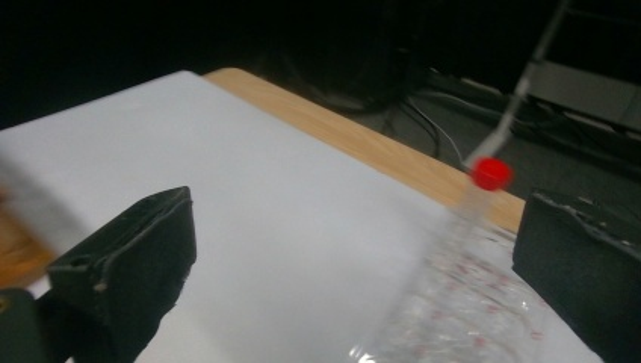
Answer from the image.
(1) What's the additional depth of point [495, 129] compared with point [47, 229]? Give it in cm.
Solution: 136.9 cm
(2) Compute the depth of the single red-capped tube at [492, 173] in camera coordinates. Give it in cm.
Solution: 19.6 cm
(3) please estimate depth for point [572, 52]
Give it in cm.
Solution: 149.2 cm
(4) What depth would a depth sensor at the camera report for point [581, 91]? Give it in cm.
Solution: 130.5 cm
